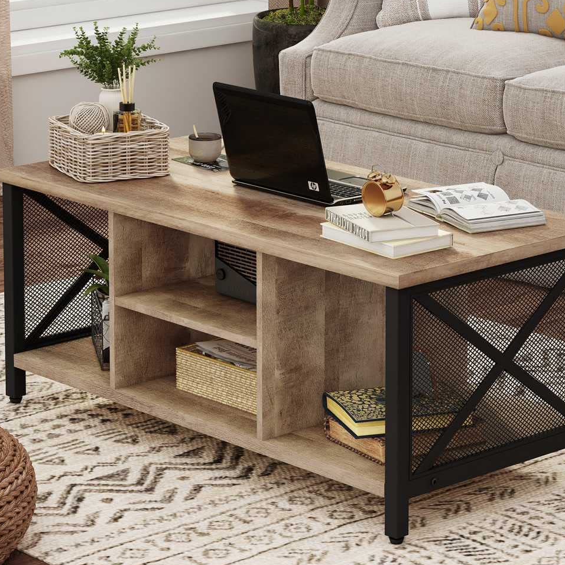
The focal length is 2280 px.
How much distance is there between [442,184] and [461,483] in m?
2.22

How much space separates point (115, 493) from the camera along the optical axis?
3845mm

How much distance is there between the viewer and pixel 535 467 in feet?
13.2

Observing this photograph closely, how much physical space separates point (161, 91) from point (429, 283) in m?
4.77

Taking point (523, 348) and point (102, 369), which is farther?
point (102, 369)

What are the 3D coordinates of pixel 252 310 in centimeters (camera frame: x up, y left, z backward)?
(-5, 5, -407)

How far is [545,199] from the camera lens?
5.57 meters

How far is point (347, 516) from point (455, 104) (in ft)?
7.65

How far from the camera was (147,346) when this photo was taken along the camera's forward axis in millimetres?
4274

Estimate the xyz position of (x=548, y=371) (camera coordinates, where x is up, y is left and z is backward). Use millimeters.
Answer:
(-147, -439, -3770)

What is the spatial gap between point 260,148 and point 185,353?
41 centimetres

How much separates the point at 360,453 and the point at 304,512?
0.13m

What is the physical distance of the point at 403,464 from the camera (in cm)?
345

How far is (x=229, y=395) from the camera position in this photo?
4.08 metres

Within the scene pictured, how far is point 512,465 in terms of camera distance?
3.79m

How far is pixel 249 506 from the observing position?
3767 millimetres

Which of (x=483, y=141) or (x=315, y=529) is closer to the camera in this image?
(x=315, y=529)

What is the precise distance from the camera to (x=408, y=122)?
6.16 m

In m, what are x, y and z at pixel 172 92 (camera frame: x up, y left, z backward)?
(0.68, 0.39, -8.15)

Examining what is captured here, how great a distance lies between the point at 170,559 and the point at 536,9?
3145 mm

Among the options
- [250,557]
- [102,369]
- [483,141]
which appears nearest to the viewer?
[250,557]

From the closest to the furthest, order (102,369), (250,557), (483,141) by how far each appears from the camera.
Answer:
(250,557) → (102,369) → (483,141)

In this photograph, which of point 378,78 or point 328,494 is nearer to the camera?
point 328,494
